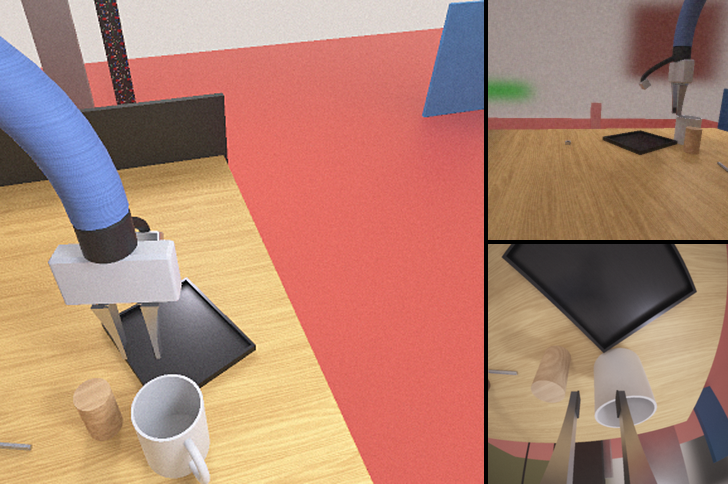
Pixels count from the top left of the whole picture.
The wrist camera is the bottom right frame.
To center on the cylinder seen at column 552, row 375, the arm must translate left.
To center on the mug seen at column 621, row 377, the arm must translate right.
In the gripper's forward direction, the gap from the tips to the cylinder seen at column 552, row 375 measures 3.8cm.
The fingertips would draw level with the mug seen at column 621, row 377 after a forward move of 4.1cm.
